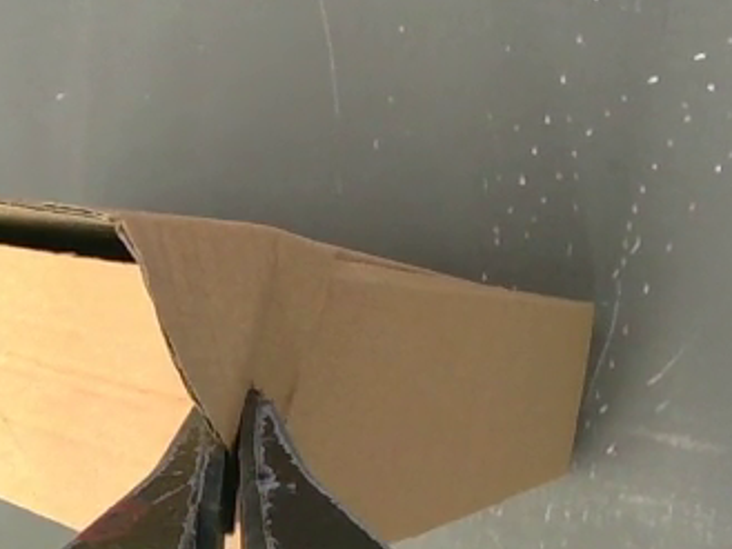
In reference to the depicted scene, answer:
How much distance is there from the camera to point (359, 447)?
182 mm

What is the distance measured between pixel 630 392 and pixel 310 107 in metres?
0.175

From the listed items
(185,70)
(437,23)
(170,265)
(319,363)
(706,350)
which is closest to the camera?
(170,265)

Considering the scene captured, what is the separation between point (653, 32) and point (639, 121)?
0.031m

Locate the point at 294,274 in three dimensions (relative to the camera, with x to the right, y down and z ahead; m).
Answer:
(-0.013, 0.000, 0.152)

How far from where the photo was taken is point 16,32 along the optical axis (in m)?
0.476

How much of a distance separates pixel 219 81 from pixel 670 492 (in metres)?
0.257

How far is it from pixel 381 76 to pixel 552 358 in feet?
0.477

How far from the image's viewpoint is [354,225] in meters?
0.366

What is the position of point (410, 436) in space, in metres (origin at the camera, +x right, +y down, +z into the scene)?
(0.010, 0.037, 0.202)

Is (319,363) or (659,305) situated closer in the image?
(319,363)

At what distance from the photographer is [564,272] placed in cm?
32.5

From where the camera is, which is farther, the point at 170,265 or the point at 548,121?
the point at 548,121

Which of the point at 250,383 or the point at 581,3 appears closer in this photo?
the point at 250,383

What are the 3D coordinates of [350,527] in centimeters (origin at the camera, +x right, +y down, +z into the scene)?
(-0.2, 2.7, 9.1)

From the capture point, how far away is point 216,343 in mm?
133

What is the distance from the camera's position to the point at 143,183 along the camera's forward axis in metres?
0.423

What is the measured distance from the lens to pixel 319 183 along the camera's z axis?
1.232 ft

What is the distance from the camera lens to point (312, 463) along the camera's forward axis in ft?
0.548

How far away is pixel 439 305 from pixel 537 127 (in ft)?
0.487

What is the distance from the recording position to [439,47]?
0.353m

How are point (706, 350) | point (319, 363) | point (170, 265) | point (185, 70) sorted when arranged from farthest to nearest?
point (185, 70) > point (706, 350) > point (319, 363) > point (170, 265)

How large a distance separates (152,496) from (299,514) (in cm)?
1.7
